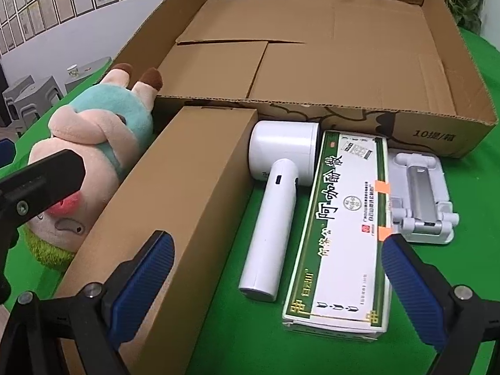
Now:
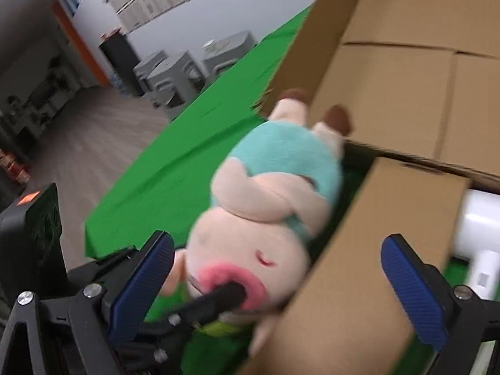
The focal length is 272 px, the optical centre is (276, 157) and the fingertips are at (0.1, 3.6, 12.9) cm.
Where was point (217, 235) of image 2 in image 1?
[46, 150]
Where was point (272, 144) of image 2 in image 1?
[96, 94]
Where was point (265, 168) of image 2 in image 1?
[88, 108]
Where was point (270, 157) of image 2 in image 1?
[93, 102]
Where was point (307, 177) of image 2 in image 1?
[119, 115]
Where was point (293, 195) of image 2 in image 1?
[105, 123]
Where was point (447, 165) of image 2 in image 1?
[236, 101]
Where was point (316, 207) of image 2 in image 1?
[123, 136]
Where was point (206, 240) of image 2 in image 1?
[38, 153]
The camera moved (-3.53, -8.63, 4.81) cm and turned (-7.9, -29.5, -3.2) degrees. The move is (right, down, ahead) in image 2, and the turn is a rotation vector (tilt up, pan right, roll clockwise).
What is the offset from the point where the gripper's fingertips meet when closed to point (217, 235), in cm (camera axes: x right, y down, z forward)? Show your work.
Same point in image 1: (46, 150)
Lens distortion: large, but it mostly cancels out here
Without the rotation = (46, 150) rotated by (7.9, 29.5, 3.2) degrees = (225, 110)
Parallax in y = 110 - 235 = -125 px
Pixels from centre = 110 - 157 = -47 px
Depth = (focal length * move down - pixels from centre * move ahead) / parallax = (272 * (-8.63) - (-47) * 4.81) / (-125) = (-2347.36 - (-226.07)) / (-125) = -2121.29 / (-125) = 17.0 cm
Right of the camera: about -3.9 cm
Down from the camera: about 5.1 cm
Offset = (right, down, depth) - fingertips = (-3.9, 5.1, 17.0) - (0.1, 3.6, 12.9) = (-4.0, 1.5, 4.1) cm
Is that point where the fingertips would close? no
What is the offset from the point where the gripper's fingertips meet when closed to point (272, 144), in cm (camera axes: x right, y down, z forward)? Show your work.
Same point in image 1: (96, 94)
Lens distortion: too large to triangulate
Depth: about 20.3 cm
Right of the camera = (x - centre x) * depth / focal length = (272 - 276) * 20.3 / 272 = -0.3 cm
Down from the camera = (y - centre y) * depth / focal length = (144 - 157) * 20.3 / 272 = -1.0 cm
Offset = (right, down, depth) - fingertips = (-0.3, -1.0, 20.3) - (0.1, 3.6, 12.9) = (-0.4, -4.6, 7.4) cm
Is that point where the fingertips would close? no
